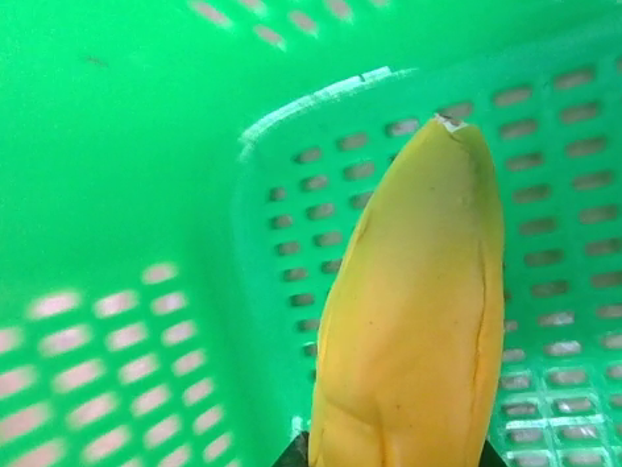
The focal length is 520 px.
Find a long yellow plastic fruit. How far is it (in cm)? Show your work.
Location: (409, 341)
Edges: (320, 354), (498, 371)
Span in pixels = sqrt((498 - 320)^2 + (371 - 354)^2) = 179 px
Real span ≈ 2.5 cm
Depth = focal length * real span / span in pixels = 520 * 2.5 / 179 = 7.3 cm
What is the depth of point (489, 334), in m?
0.07
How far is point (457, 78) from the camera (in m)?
0.10
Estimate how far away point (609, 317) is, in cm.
10.7
